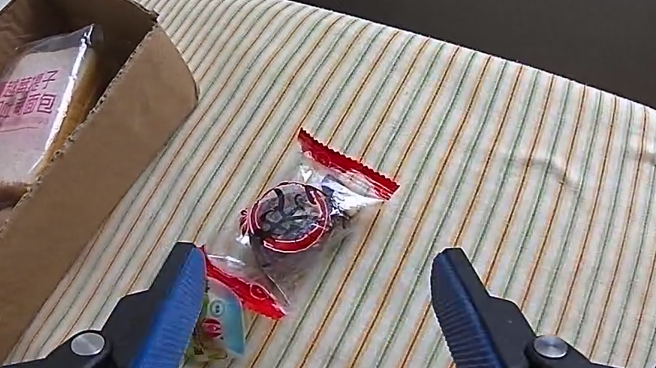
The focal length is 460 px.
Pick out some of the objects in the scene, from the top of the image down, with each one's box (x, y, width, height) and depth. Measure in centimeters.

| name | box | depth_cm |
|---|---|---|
| red clear snack package | [209, 129, 190, 190] | 18.0 |
| green candy packet | [187, 264, 59, 97] | 17.4 |

